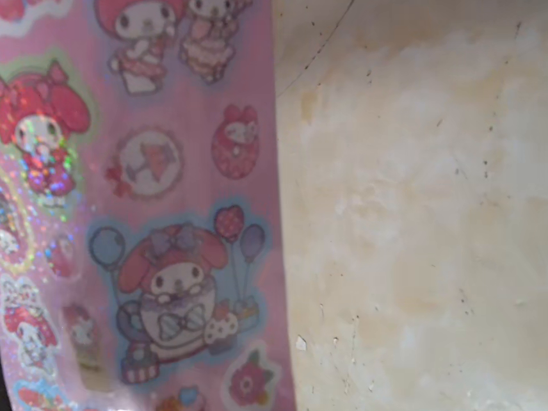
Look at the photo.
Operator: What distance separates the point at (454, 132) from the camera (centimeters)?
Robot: Roughly 23 centimeters.
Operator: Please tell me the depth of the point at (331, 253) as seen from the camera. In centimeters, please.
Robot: Somewhere near 30 centimeters.
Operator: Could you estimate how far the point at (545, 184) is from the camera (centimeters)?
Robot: Close to 20 centimeters.
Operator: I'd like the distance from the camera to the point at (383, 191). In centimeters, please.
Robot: It's 26 centimeters away.
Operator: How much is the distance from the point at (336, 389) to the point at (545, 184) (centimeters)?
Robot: I'd say 18 centimeters.
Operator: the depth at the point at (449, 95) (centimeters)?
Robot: The point at (449, 95) sits about 23 centimeters away.
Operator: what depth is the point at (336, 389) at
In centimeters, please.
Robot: Approximately 32 centimeters.
